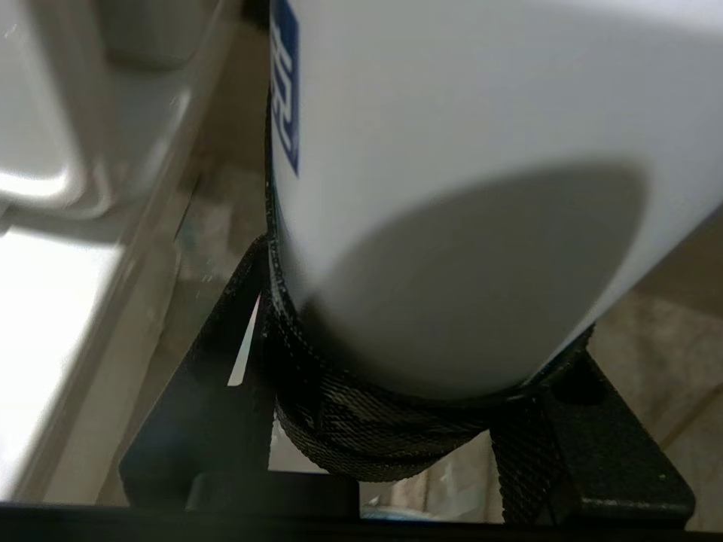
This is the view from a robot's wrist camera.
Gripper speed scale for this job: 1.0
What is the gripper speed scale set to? 1.0
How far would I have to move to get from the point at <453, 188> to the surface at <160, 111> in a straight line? My estimate is 0.229 metres.
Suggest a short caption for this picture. White object in a black gripper
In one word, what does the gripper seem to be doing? Holding
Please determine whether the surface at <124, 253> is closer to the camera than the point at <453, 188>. No
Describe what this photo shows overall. A large, smooth white object with a blue label at its left edge is held between black gripper fingers joined by dark, textured material. On the left is a glossy white surface with pale objects on it. The background below and to the right is dim, brownish and blurry.
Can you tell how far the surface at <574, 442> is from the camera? I'd estimate 0.076 metres.
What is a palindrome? A palindrome is a word or phrase that reads the same forwards and backwards, such as "level".
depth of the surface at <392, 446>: 0.093 metres from the camera.
